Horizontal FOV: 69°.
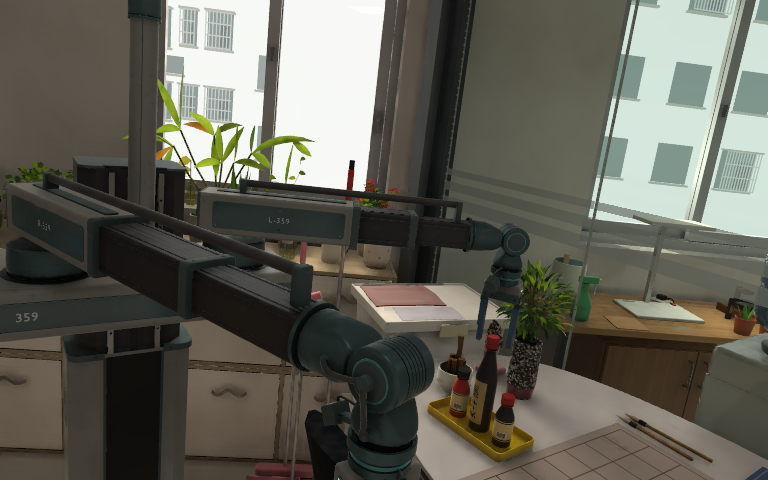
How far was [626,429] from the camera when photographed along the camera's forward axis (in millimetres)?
1413

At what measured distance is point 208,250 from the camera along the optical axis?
2.432ft

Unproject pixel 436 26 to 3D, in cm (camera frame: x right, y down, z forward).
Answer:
(21.6, -87.9, 228.6)

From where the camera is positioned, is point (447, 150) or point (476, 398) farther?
point (447, 150)

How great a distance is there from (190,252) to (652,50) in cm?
1466.2

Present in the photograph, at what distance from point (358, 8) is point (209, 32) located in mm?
3262

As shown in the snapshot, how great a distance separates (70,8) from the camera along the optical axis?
2.24 meters

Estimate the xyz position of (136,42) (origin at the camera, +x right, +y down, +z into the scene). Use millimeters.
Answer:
(-471, -376, 1055)

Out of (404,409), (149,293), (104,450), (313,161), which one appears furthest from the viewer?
(313,161)

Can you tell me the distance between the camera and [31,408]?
2201 millimetres

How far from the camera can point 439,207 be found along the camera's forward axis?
7.879 ft

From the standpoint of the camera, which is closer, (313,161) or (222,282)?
(222,282)

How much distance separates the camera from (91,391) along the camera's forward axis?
4.051 ft

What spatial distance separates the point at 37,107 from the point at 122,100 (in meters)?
0.35

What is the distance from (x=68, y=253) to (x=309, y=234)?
44.8cm

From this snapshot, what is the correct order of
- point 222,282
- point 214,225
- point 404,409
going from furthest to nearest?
point 214,225
point 222,282
point 404,409

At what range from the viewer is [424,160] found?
2.40 m

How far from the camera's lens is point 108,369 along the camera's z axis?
4.077 ft

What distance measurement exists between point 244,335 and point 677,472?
43.84 inches

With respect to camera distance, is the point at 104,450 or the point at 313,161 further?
the point at 313,161

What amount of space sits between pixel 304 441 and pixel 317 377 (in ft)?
0.98

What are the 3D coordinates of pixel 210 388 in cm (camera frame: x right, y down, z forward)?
(-70.3, 60.2, 225.0)

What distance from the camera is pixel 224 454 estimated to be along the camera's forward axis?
2.32 m
